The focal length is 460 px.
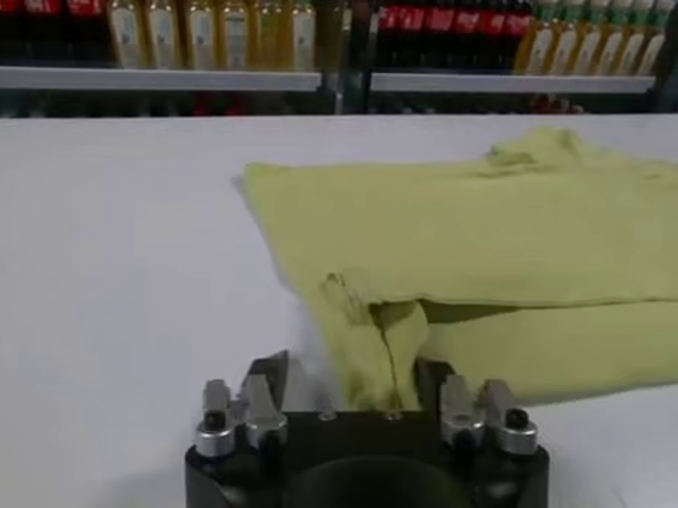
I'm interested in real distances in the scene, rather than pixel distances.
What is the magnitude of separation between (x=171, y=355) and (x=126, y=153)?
0.880ft

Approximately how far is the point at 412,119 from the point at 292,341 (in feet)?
1.390

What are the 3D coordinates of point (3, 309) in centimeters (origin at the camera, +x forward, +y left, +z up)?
(25.2, 19.3, -3.2)

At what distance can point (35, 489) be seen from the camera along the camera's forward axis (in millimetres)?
176

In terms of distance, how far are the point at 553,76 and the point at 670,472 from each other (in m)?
1.209

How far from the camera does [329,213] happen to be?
375 millimetres

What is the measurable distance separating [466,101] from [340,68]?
60.8cm

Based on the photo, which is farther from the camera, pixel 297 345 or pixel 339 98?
pixel 339 98

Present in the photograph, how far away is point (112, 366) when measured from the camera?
0.230m

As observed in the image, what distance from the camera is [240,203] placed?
379 mm

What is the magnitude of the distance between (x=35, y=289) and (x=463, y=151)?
17.29 inches

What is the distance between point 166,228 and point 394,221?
7.04 inches

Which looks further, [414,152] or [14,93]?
[14,93]

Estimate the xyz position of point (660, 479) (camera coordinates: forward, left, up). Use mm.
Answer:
(209, -147, -103)

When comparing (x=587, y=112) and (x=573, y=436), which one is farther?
(x=587, y=112)

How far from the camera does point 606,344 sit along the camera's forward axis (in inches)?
10.86

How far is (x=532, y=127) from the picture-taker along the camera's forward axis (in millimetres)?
601

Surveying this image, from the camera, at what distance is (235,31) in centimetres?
94.3

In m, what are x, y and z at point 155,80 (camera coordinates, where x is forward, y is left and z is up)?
(0.924, 0.378, 0.356)

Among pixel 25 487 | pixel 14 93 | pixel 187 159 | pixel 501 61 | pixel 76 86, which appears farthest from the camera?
pixel 501 61

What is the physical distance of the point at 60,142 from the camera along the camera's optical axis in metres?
0.434

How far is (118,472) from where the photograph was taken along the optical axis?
186 mm

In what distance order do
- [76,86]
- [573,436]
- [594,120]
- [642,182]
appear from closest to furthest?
[573,436]
[642,182]
[594,120]
[76,86]
